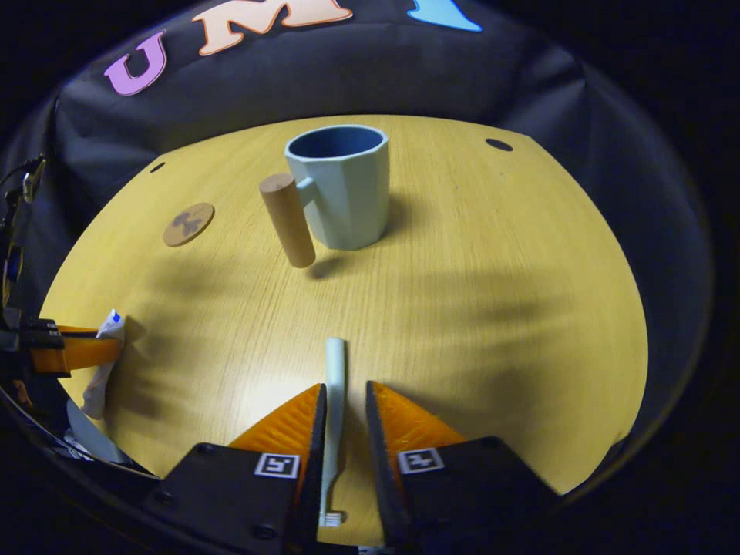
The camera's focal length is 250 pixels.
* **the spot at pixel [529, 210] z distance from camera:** 25 centimeters
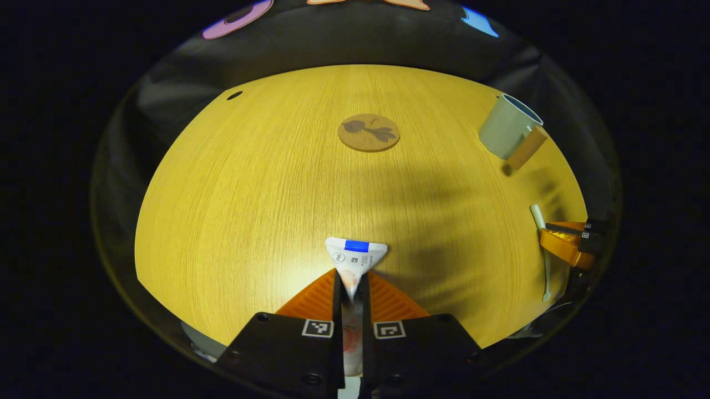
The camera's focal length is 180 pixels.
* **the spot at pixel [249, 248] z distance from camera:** 15 centimeters
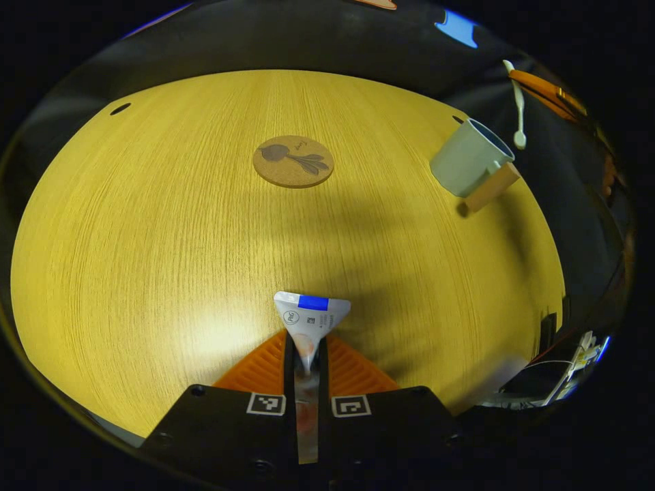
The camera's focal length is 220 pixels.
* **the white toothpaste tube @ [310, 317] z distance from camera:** 13 centimeters
